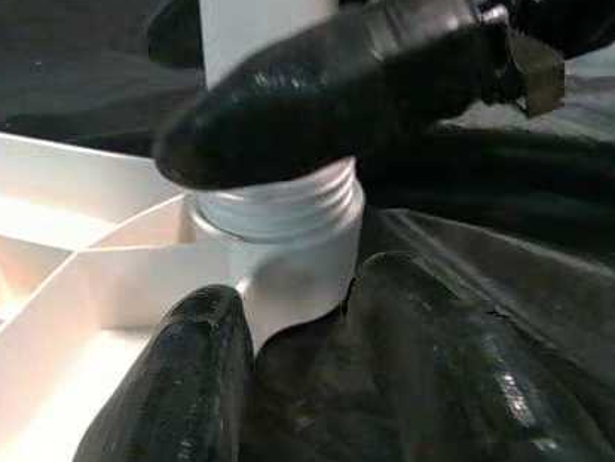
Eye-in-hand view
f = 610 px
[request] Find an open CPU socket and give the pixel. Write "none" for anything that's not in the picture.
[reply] none
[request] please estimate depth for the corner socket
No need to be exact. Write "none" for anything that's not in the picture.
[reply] It's roughly 157 mm from the lens.
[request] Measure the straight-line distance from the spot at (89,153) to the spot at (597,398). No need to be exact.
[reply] Approximately 160 mm.
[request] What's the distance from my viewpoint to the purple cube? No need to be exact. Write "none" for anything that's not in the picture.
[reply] none
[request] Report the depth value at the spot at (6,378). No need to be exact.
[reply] It's roughly 122 mm from the lens.
